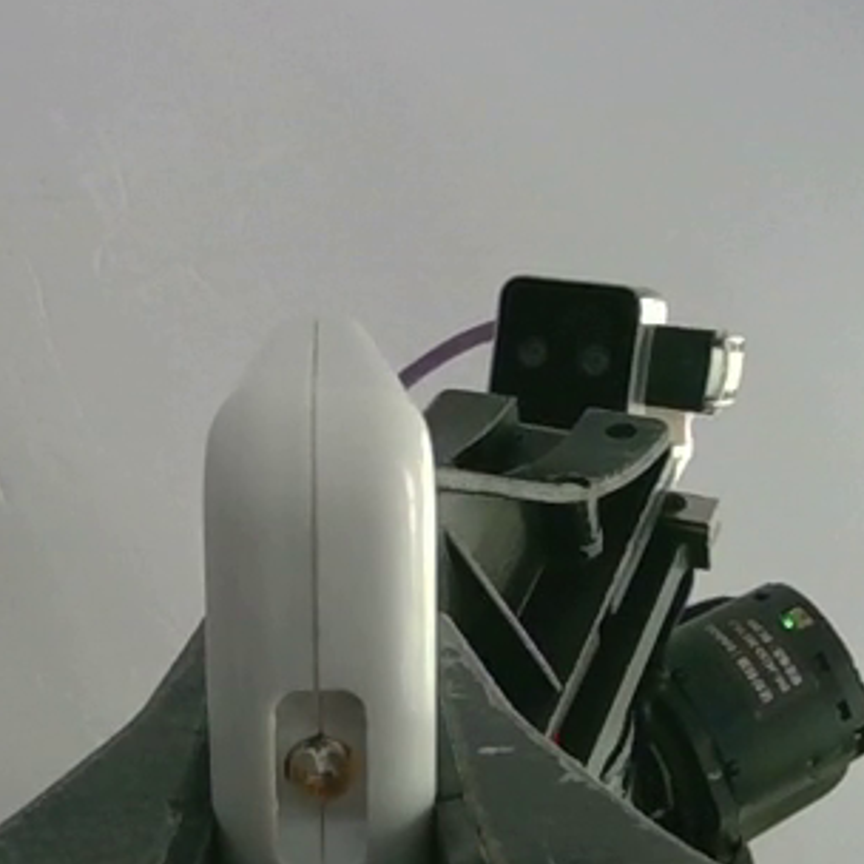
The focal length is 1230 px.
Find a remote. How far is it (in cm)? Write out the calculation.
Pixel: (319, 626)
Edges: (208, 692), (436, 692)
Size in pixels = 436 - 208 = 228 px
True size ≈ 1.6 cm
Distance from the camera = focal length · true size / size in pixels = 1230 · 1.6 / 228 = 8.6 cm
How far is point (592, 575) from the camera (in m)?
0.27
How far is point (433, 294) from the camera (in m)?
0.83
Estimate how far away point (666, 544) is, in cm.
29.1
